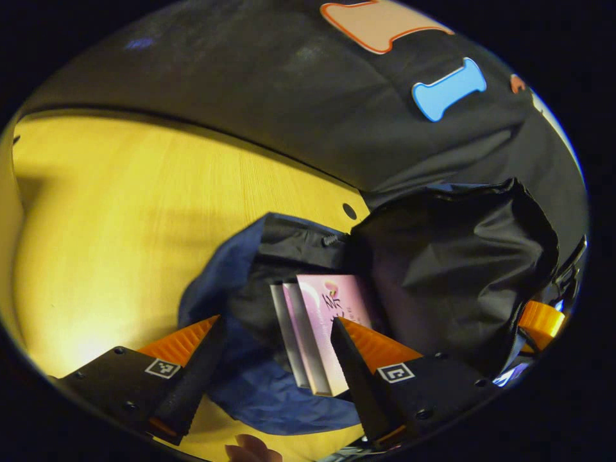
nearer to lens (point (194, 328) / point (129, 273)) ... Point (194, 328).
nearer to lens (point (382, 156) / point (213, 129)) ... Point (213, 129).
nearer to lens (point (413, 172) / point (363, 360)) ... Point (363, 360).
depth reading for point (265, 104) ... 27 centimeters.
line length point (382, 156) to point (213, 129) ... 40 centimeters.
